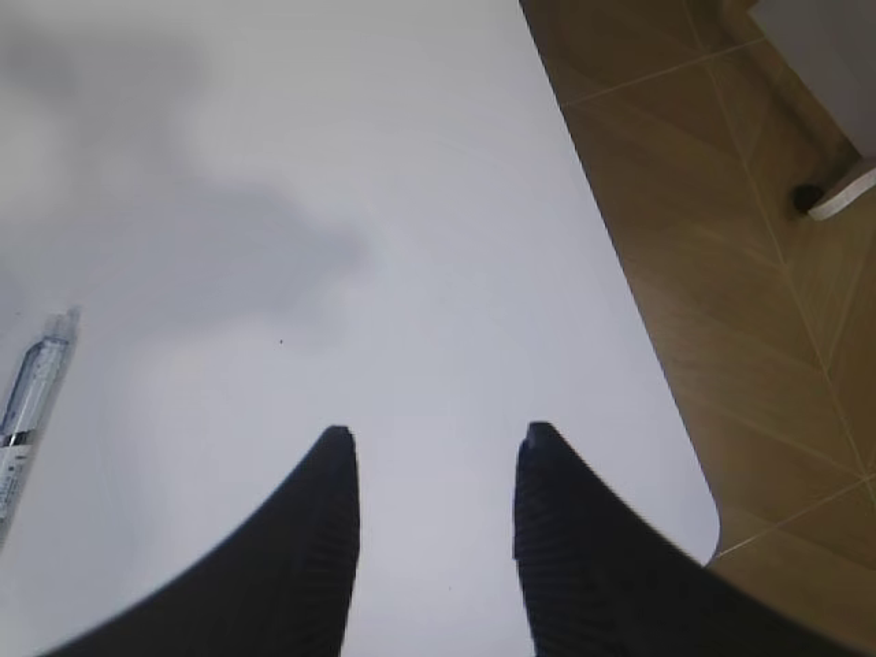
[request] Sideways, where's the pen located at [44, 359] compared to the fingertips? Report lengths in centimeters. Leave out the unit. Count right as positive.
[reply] -17.7
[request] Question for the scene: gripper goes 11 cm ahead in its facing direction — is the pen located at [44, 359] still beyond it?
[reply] yes
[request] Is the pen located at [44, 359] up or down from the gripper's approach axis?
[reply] down
